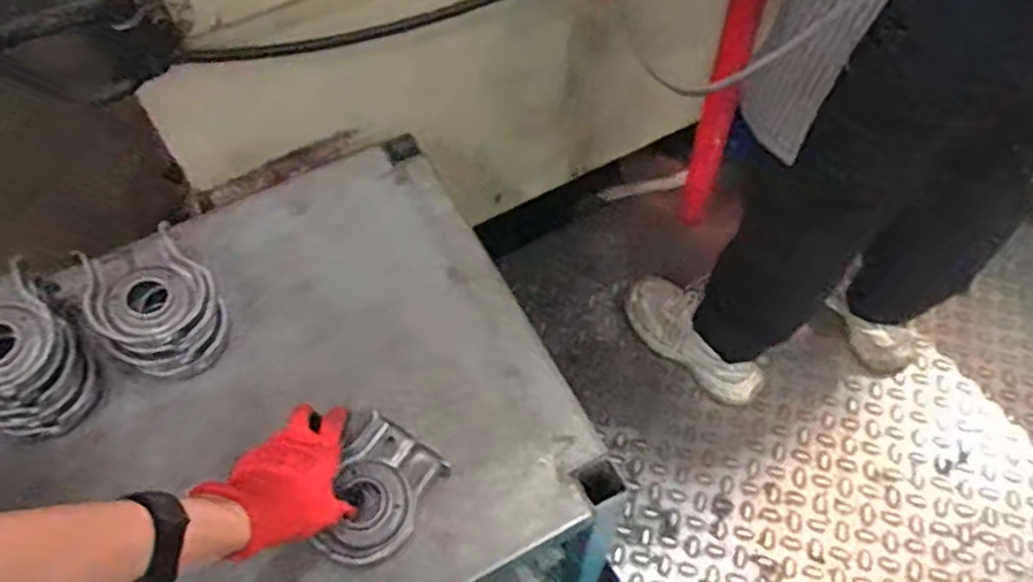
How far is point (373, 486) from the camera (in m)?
0.667
